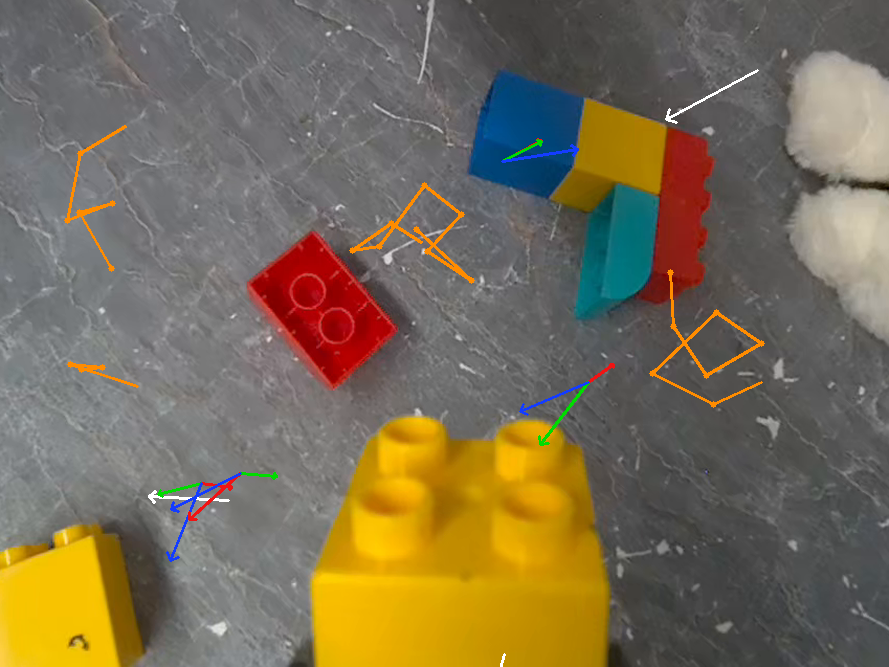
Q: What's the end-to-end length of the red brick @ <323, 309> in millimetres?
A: 48 mm
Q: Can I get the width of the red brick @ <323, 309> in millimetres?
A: 32 mm
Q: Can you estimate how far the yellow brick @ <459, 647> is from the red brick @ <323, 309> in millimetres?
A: 199 mm
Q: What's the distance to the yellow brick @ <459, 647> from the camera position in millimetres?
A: 70 mm
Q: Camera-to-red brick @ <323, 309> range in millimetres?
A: 261 mm
